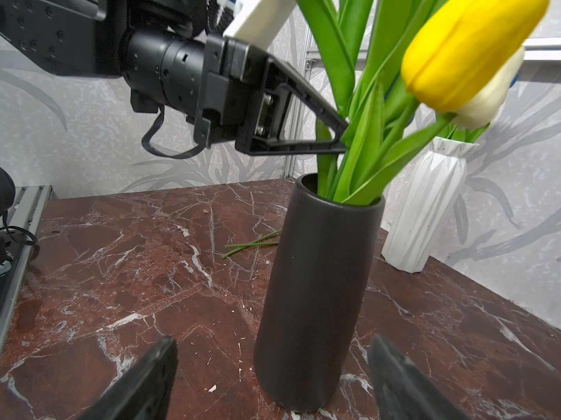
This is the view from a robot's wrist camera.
Prompt: What's the depth to the black vase at (317, 291) in cm? Return JSON.
Response: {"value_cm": 18.0}

Prompt: In terms of distance from the camera, does the white ribbed vase at (426, 203) exceed the spot at pixel (272, 383)? Return JSON.
Response: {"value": true}

Prompt: How far off is the spot at pixel (60, 390) from whoever took this picture in cm? Return JSON.
Response: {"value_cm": 21.9}

Prompt: How far off is the spot at pixel (173, 204) from whoever took this picture in cm? Return JSON.
Response: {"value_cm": 57.2}

